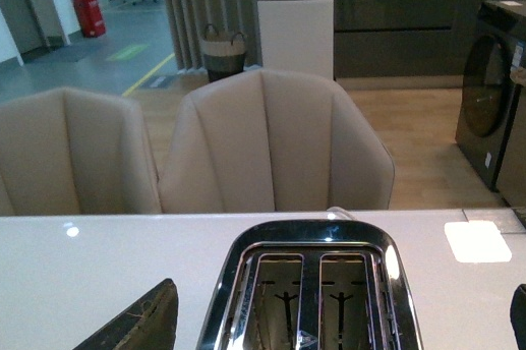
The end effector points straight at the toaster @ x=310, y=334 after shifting 1 cm left and 15 cm down.
